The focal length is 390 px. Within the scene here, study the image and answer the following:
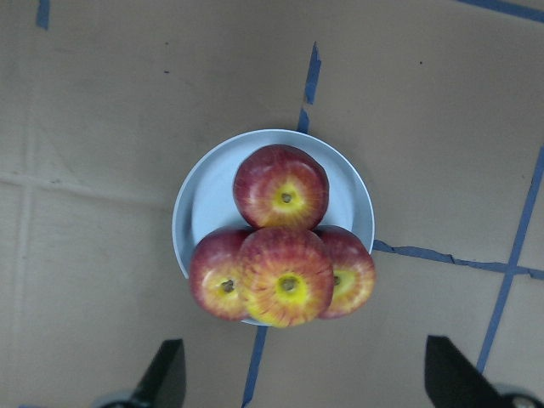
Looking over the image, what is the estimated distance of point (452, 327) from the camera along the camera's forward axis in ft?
1.327

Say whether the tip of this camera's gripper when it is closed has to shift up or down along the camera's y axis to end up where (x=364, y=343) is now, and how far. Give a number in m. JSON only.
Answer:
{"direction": "down", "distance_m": 0.086}

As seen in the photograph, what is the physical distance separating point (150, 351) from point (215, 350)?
0.209 feet

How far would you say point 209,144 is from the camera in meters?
0.357

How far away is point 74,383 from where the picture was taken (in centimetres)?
39.1

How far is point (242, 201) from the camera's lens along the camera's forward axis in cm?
30.2

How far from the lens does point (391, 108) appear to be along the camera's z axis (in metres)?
0.360

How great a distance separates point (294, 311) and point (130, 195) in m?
0.194

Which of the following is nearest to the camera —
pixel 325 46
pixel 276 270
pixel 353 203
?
pixel 276 270

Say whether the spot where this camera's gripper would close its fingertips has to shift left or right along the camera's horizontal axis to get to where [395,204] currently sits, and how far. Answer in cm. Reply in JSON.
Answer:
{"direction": "right", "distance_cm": 10.3}

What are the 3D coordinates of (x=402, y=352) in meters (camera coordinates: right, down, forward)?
(0.130, 0.156, 0.406)

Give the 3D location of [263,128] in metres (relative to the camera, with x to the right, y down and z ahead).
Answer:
(-0.012, -0.066, 0.357)

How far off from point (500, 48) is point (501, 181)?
123mm

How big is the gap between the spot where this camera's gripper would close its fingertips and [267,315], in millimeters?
104

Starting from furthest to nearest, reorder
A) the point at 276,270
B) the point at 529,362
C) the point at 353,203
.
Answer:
the point at 529,362, the point at 353,203, the point at 276,270

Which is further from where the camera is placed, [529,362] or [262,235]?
[529,362]

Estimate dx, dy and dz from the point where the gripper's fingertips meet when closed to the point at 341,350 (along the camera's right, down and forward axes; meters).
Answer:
(0.055, 0.093, 0.242)

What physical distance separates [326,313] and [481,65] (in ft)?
0.864

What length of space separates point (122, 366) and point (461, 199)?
372mm

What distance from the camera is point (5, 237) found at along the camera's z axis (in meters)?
0.361

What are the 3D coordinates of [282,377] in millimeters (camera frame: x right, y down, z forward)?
(6, 182, 404)

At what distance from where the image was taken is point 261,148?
0.315 meters

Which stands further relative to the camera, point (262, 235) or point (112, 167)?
point (112, 167)

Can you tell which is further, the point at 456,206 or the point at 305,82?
the point at 456,206

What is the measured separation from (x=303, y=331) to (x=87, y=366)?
217 millimetres

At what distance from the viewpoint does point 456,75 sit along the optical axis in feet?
1.175

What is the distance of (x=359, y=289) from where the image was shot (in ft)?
1.034
